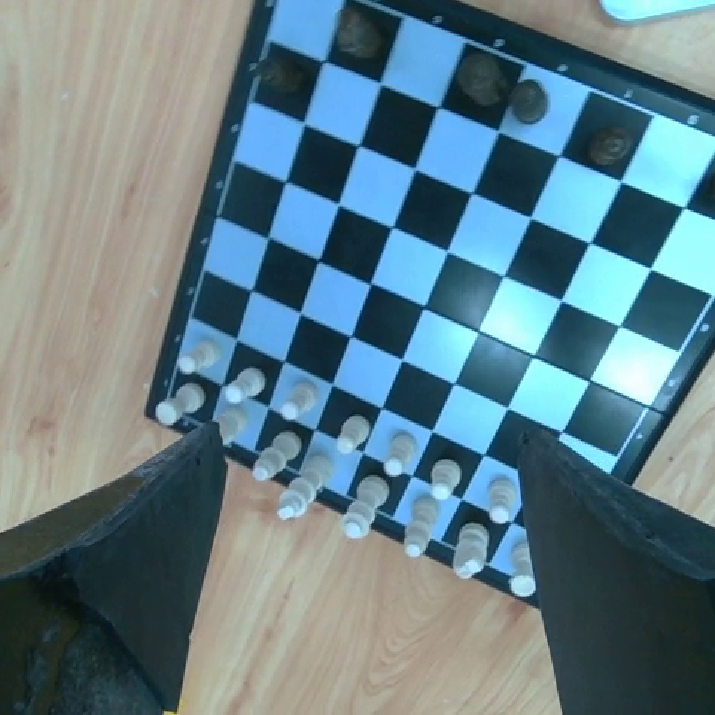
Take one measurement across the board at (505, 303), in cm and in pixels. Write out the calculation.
Real span ≈ 27.8 cm
Endpoints: (206, 184), (693, 379)
Apparent span = √((693 − 206)² + (379 − 184)²) = 525 px
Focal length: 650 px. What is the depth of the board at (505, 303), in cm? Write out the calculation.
Depth = focal length × real span ÷ apparent span = 650 × 27.8 ÷ 525 = 34.4 cm
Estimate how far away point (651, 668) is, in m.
0.079
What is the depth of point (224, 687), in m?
0.490
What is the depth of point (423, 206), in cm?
33.1
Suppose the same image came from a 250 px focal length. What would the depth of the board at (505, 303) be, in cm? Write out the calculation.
Depth = focal length × real span ÷ apparent span = 250 × 27.8 ÷ 525 = 13.2 cm
